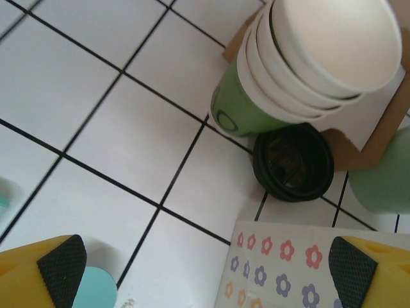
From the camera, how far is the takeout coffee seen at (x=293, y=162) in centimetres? About 28.1 cm.
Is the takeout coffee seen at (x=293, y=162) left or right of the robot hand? Right.
